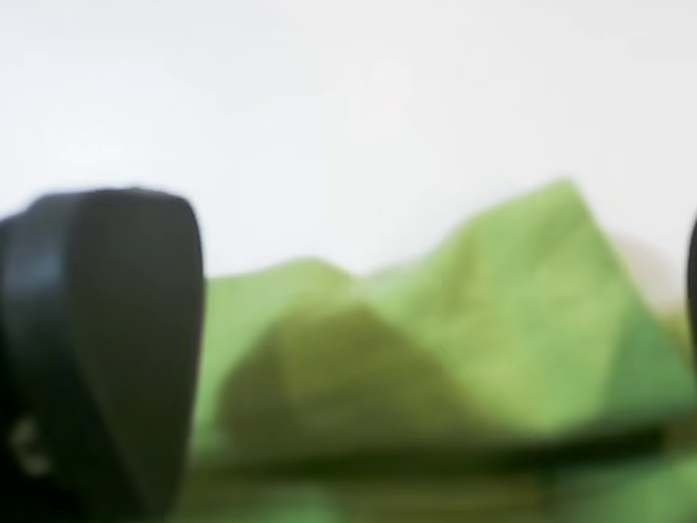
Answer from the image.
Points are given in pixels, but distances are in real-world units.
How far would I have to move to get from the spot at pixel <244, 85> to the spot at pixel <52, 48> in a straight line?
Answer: Approximately 4.5cm.
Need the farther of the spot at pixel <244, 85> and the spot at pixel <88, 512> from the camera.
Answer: The spot at pixel <244, 85>.
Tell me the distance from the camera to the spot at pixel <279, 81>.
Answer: Approximately 17.2cm.
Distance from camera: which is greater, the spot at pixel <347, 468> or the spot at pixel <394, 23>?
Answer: The spot at pixel <394, 23>.
